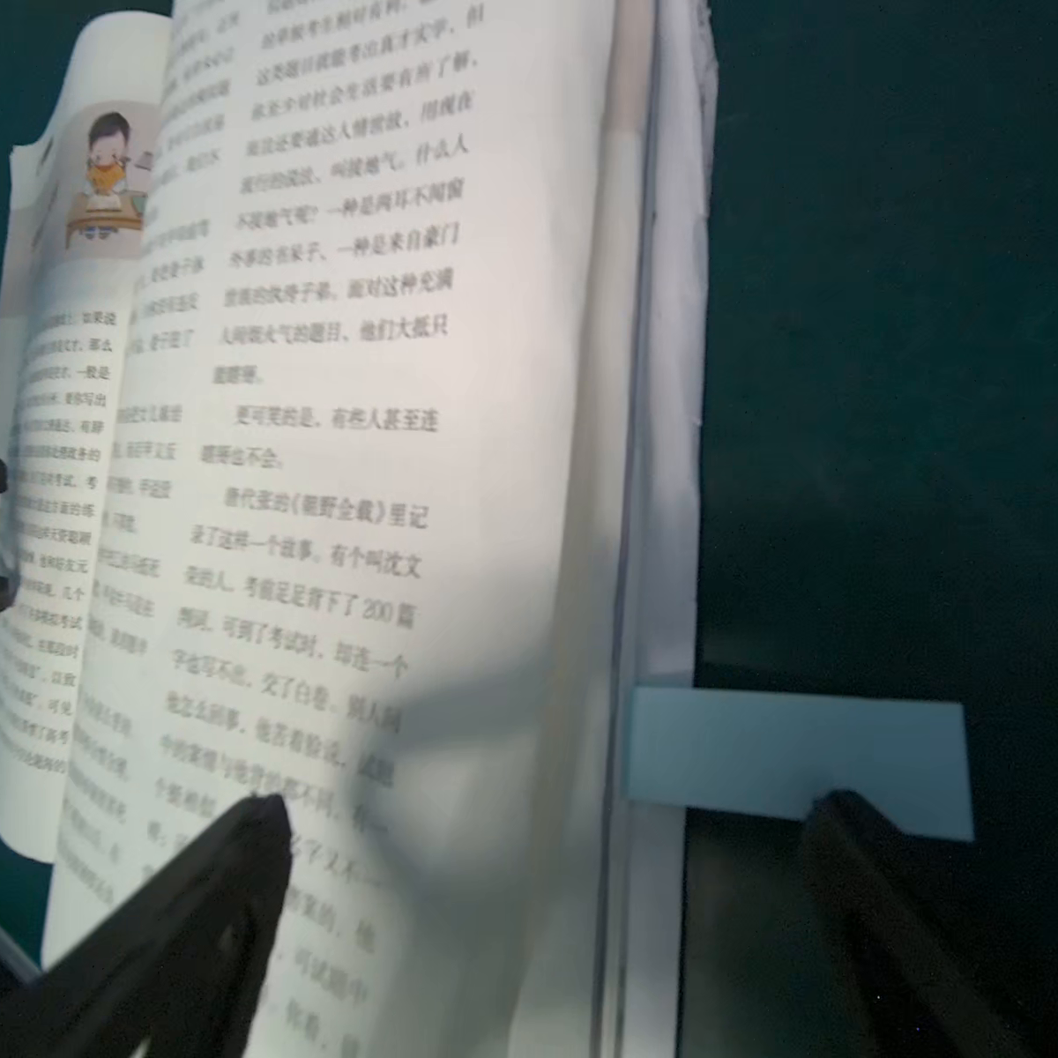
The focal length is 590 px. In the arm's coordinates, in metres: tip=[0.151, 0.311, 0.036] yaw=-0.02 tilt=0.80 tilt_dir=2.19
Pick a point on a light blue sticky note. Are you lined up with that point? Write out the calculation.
Light blue sticky note: pixel (732, 751)
Where the gripper would land if lowered vertically: (602, 805)
Error right in the image: about 0.025 m
Error up in the image: about 0.011 m
Image right, in the arm's axes = (cos(yaw), sin(yaw)) = (cos(-0.02), sin(-0.02)) = (1.000, -0.020)
Image up, in the arm's axes = (-sin(yaw), cos(yaw)) = (0.020, 1.000)
Move = error right * image right + error up * image up = 0.025 * (1.000, -0.020) + 0.011 * (0.020, 1.000) = (0.025, 0.010) m
Goal = tip + move = (0.151, 0.311) + (0.025, 0.010) = (0.176, 0.321) m
Distance to move = sqrt(0.025^2 + 0.010^2) = 0.027 m
Lined up (within 0.02 m)? 0.027 >= 0.02, so no
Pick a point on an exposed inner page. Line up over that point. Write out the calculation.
Exposed inner page: pixel (320, 648)
Where the gripper would land if lowered vertically: (602, 805)
Error right in the image: about -0.049 m
Error up in the image: about 0.027 m
Image right, in the arm's axes = (cos(yaw), sin(yaw)) = (cos(-0.02), sin(-0.02)) = (1.000, -0.020)
Image up, in the arm's axes = (-sin(yaw), cos(yaw)) = (0.020, 1.000)
Move = error right * image right + error up * image up = -0.049 * (1.000, -0.020) + 0.027 * (0.020, 1.000) = (-0.048, 0.028) m
Goal = tip + move = (0.151, 0.311) + (-0.048, 0.028) = (0.103, 0.339) m
Distance to move = sqrt((-0.048)^2 + 0.028^2) = 0.056 m
Lined up before the move (within 0.02 m)? 0.056 >= 0.02, so no
